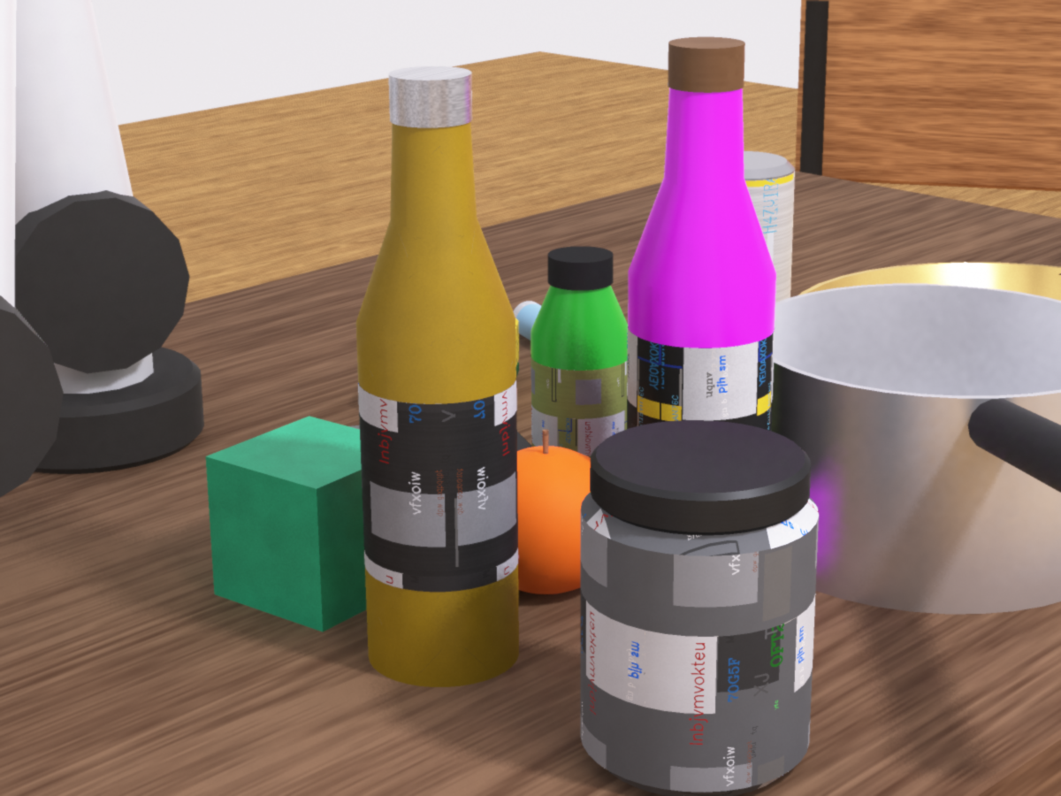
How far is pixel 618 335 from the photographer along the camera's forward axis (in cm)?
91.8

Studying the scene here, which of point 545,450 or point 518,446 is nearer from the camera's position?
point 545,450

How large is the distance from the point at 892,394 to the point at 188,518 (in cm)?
33.6

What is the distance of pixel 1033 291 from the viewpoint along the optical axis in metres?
1.176

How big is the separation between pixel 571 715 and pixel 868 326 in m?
0.297

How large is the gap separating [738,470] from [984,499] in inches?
7.13

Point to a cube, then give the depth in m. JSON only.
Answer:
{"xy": [290, 523], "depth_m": 0.815}

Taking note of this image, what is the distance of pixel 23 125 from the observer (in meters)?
0.953

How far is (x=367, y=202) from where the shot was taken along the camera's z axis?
5.021m

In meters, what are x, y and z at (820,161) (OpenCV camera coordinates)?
(0.361, -0.295, 2.507)

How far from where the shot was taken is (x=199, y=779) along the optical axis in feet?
2.321

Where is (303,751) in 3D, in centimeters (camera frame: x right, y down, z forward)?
(-8.2, 12.7, 72.6)

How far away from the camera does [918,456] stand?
0.810 m

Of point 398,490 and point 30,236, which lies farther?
point 30,236

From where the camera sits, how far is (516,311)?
3.929 ft

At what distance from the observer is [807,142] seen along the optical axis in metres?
2.498

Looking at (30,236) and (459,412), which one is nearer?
(459,412)

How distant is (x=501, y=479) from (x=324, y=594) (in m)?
0.105
